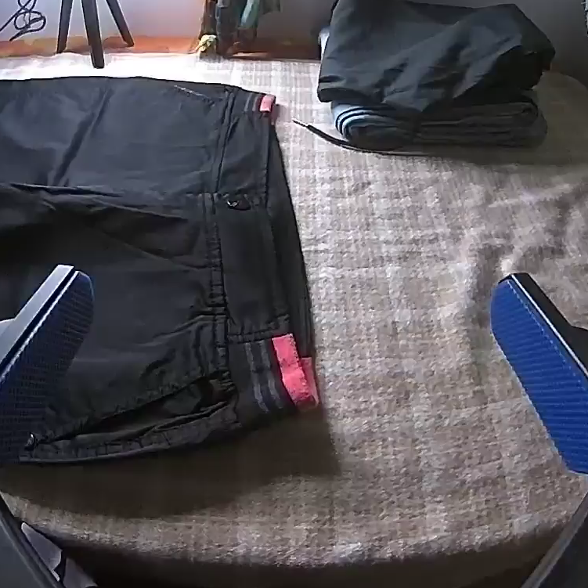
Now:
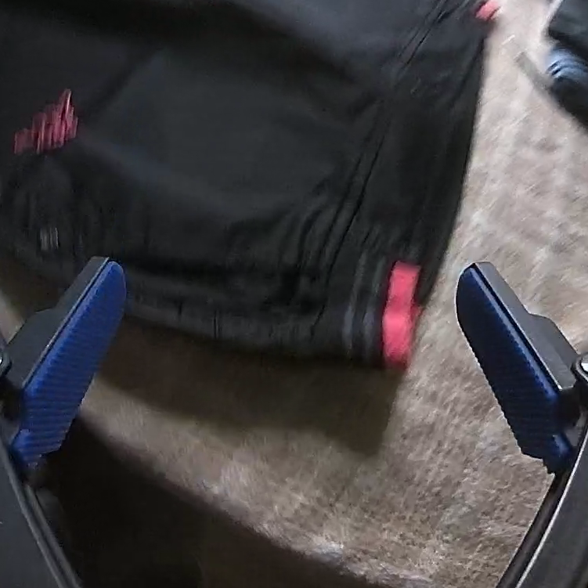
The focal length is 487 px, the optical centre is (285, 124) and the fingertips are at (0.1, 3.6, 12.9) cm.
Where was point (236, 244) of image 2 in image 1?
[153, 381]
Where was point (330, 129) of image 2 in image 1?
[179, 266]
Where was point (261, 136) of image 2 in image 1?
[133, 296]
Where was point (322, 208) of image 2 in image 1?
[201, 327]
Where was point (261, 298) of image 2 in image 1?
[191, 408]
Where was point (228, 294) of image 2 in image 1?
[166, 417]
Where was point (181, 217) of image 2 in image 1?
[107, 381]
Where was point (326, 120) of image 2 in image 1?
[173, 262]
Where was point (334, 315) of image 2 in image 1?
[246, 394]
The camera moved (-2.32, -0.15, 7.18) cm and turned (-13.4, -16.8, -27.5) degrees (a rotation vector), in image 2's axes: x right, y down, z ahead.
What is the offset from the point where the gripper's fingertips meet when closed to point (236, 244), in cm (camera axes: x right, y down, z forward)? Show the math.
Same point in image 1: (153, 381)
Lens distortion: too large to triangulate
Depth ≈ 21.9 cm
Right of the camera = (x − centre x) × depth / focal length = (236 − 285) × 21.9 / 487 = -2.2 cm
Down from the camera = (y − centre y) × depth / focal length = (244 − 124) × 21.9 / 487 = 5.4 cm
Offset = (right, down, depth) − fingertips = (-2.2, 5.4, 21.9) − (0.1, 3.6, 12.9) = (-2.3, 1.8, 9.0) cm
Would the fingertips close on that exact spot? no
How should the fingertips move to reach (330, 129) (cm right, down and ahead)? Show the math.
Same point in image 1: (179, 266)
Lens distortion: too large to triangulate
Depth ≈ 27.1 cm
Right of the camera = (x − centre x) × depth / focal length = (330 − 285) × 27.1 / 487 = 2.5 cm
Down from the camera = (y − centre y) × depth / focal length = (129 − 124) × 27.1 / 487 = 0.3 cm
Offset = (right, down, depth) − fingertips = (2.5, 0.3, 27.1) − (0.1, 3.6, 12.9) = (2.4, -3.3, 14.2) cm
Would the fingertips close on that exact spot? no
